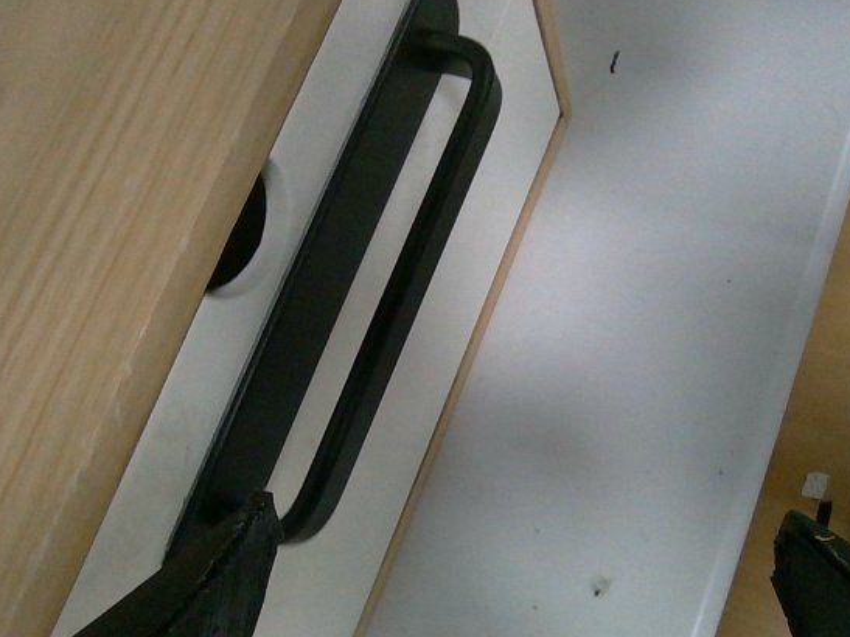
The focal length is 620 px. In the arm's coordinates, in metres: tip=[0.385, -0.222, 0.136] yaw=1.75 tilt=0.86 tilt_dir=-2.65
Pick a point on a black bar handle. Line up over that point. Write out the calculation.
Black bar handle: at (425, 249)
Going straight down, the gripper lands at: (618, 540)
Error right in the picture ≈ -0.039 m
Error up in the picture ≈ 0.078 m
Picture right, in the arm's axes = (cos(yaw), sin(yaw)) = (cos(1.75), sin(1.75)) = (-0.178, 0.984)
Picture up, in the arm's axes = (-sin(yaw), cos(yaw)) = (-0.984, -0.178)
Move = error right × picture right + error up × picture up = -0.039 × (-0.178, 0.984) + 0.078 × (-0.984, -0.178) = (-0.070, -0.052) m
Goal = tip + move = (0.385, -0.222) + (-0.070, -0.052) = (0.315, -0.274) m
Length of the move = √((-0.070)² + (-0.052)²) = 0.087 m
Lined up before the move (within 0.02 m)? 0.087 ≥ 0.02, so no
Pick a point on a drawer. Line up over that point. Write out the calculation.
Drawer: at (167, 460)
Going straight down, the gripper lands at: (618, 540)
Error right in the picture ≈ -0.098 m
Error up in the picture ≈ 0.014 m
Picture right, in the arm's axes = (cos(yaw), sin(yaw)) = (cos(1.75), sin(1.75)) = (-0.178, 0.984)
Picture up, in the arm's axes = (-sin(yaw), cos(yaw)) = (-0.984, -0.178)
Move = error right × picture right + error up × picture up = -0.098 × (-0.178, 0.984) + 0.014 × (-0.984, -0.178) = (0.004, -0.099) m
Goal = tip + move = (0.385, -0.222) + (0.004, -0.099) = (0.389, -0.321) m
Length of the move = √(0.004² + (-0.099)²) = 0.099 m
Lined up before the move (within 0.02 m)? 0.099 ≥ 0.02, so no
